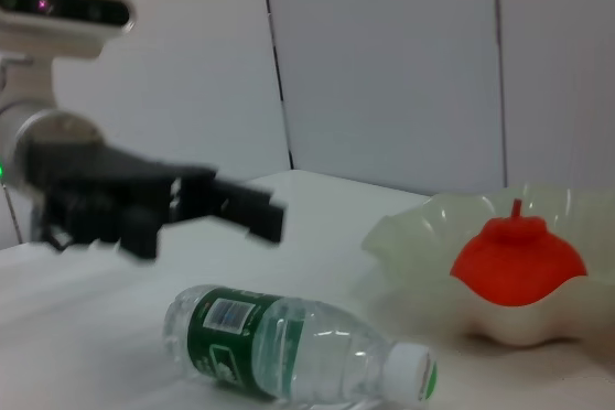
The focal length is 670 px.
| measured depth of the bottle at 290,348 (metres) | 0.382 |
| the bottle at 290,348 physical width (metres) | 0.062 |
